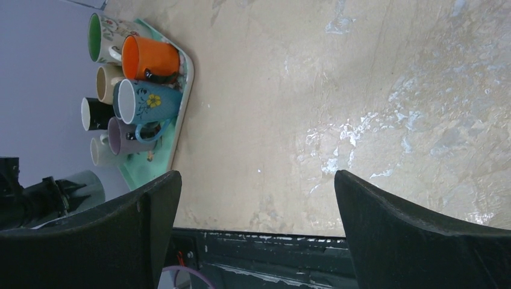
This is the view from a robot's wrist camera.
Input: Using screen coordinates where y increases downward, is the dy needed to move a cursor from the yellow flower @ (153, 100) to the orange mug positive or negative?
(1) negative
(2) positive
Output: 1
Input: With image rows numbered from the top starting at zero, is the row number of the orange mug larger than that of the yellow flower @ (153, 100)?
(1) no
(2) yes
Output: 1
